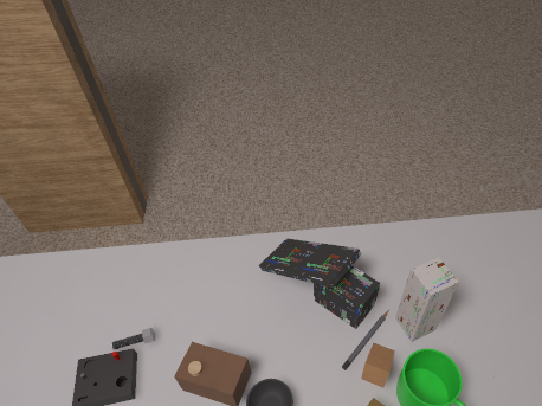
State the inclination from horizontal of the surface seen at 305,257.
32 deg.
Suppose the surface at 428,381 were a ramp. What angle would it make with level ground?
0 deg.
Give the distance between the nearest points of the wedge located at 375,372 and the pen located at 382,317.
0.9 centimeters.
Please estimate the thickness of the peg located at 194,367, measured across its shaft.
2.1 centimeters.
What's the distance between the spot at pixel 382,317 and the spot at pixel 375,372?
13.1 centimeters.
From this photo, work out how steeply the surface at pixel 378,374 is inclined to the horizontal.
89 deg.
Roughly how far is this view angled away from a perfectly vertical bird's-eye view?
43 deg.
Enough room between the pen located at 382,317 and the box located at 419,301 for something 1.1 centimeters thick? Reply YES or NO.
YES.
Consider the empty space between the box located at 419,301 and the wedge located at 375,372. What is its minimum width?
3.6 centimeters.
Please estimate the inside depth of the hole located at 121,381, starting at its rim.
1.9 centimeters.
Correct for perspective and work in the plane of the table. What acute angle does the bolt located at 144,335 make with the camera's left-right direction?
15 deg.
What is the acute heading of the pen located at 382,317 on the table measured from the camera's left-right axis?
47 deg.
